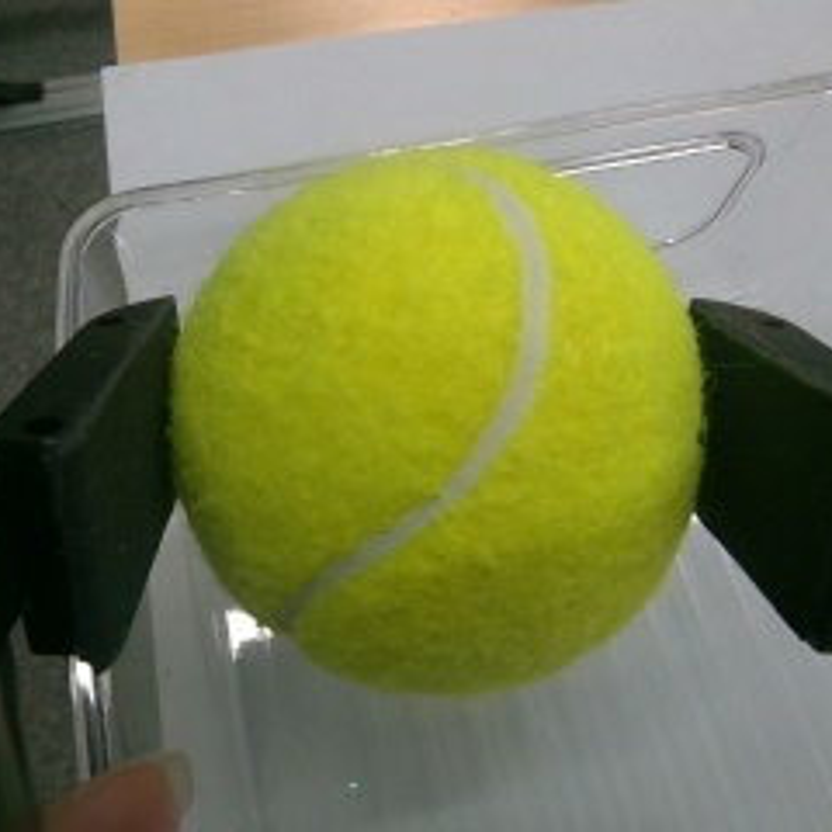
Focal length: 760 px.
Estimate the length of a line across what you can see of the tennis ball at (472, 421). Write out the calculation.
True size: about 6.5 cm
Edge pixels: (175, 421), (698, 421)
Size in pixels = 698 - 175 = 523 px
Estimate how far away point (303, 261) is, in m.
0.087
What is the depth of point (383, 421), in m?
0.081
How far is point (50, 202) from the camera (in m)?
1.093
